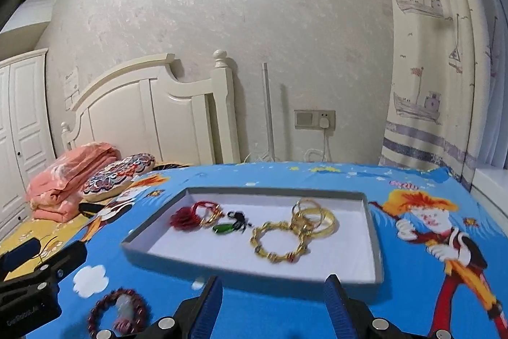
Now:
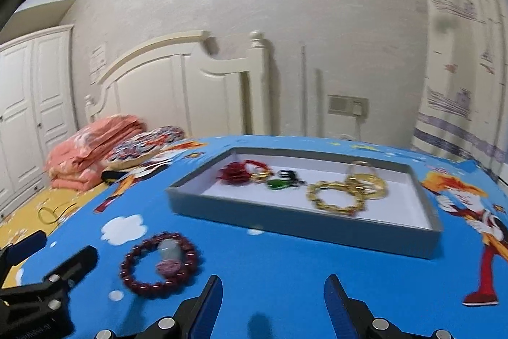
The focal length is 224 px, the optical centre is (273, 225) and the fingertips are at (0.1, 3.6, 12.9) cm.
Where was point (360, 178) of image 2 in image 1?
[310, 212]
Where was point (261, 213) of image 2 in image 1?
[203, 267]
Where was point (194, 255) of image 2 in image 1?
[144, 312]
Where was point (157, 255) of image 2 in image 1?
[115, 311]
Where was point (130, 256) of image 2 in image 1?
[94, 311]
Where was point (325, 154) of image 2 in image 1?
[275, 190]
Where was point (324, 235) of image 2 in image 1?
[263, 288]
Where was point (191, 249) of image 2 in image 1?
[142, 306]
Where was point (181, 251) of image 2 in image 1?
[133, 309]
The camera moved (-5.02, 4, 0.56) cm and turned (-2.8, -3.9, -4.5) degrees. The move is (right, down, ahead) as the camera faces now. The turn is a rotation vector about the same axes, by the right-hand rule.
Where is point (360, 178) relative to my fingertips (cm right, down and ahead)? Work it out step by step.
In image 1: (310, 212)
Lens distortion: too large to triangulate
Depth ≈ 29.0 cm
Right of the camera ≈ 12.2 cm
Down from the camera ≈ -6.6 cm
From the fingertips = (right, down, depth) − fingertips = (12.2, -6.6, 29.0) − (0.1, 3.6, 12.9) = (12.1, -10.2, 16.1) cm
Between the fingers? no
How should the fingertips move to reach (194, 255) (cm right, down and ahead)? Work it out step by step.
In image 1: (144, 312)
Lens distortion: too large to triangulate
Depth ≈ 18.4 cm
Right of the camera ≈ -6.8 cm
Down from the camera ≈ 2.6 cm
From the fingertips = (right, down, depth) − fingertips = (-6.8, 2.6, 18.4) − (0.1, 3.6, 12.9) = (-6.9, -1.0, 5.5) cm
Between the fingers? no
